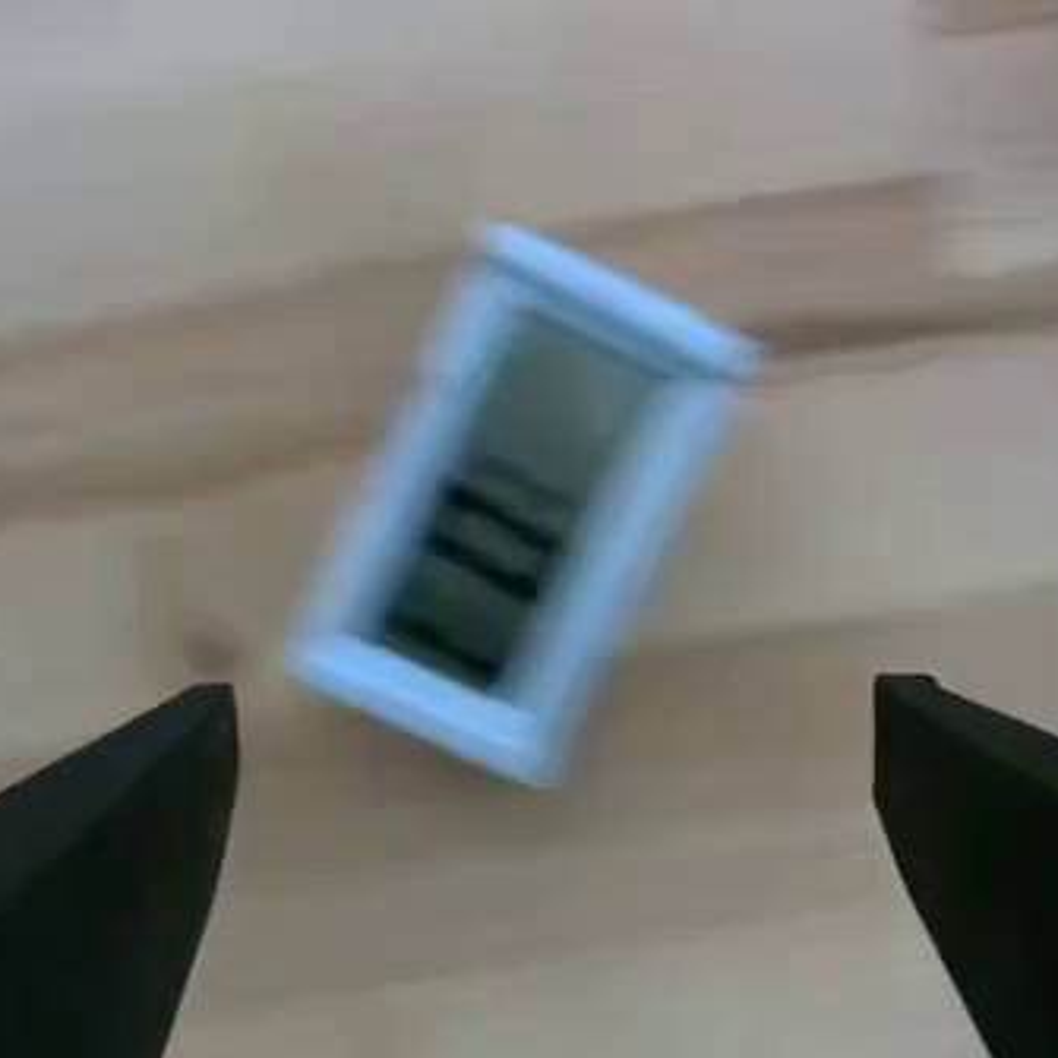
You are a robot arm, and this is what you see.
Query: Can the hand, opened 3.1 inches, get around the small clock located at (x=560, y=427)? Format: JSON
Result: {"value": true}
